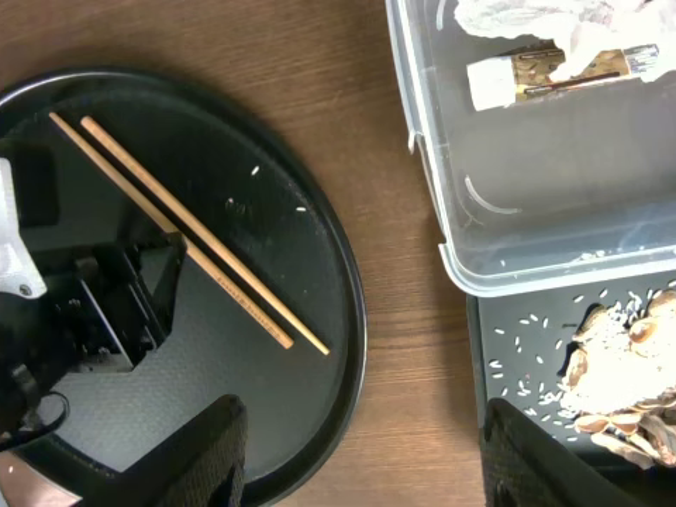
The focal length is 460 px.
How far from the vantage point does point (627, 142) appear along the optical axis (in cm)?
26.7

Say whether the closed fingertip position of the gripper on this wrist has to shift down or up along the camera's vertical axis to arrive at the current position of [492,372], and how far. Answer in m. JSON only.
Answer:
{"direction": "down", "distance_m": 0.050}

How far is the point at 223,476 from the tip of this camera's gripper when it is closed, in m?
0.03

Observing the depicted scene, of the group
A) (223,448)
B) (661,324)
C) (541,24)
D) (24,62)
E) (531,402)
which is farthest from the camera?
(24,62)

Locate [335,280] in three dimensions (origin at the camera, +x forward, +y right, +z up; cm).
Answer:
(32.6, -0.1, -2.0)

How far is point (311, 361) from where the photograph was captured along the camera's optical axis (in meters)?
0.35

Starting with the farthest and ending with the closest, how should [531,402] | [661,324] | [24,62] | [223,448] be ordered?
1. [24,62]
2. [531,402]
3. [661,324]
4. [223,448]

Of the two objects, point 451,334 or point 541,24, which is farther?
point 451,334

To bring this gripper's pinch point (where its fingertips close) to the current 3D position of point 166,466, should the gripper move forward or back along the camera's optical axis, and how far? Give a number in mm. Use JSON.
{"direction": "back", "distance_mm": 30}

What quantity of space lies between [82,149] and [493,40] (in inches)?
11.59

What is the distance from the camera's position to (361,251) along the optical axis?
1.057 ft

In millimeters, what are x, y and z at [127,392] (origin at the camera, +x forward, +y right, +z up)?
(389, -175, -116)

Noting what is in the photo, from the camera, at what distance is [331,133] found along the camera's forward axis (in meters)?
0.31

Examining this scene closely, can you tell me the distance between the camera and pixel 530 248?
261 mm

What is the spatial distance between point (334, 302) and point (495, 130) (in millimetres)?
158

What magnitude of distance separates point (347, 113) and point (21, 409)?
241 millimetres

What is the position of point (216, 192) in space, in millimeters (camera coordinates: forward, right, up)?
(329, -86, 43)

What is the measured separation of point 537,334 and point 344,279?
0.14 meters

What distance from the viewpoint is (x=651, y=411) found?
29.7 centimetres

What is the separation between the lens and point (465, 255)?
8.70 inches

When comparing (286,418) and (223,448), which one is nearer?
(223,448)

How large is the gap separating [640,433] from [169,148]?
382 millimetres

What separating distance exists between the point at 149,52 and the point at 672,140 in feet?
1.12

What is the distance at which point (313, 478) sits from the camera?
0.38 m

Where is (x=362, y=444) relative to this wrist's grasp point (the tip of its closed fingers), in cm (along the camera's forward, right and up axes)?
(26.5, 1.5, -11.6)

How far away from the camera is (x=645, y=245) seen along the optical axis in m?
0.21
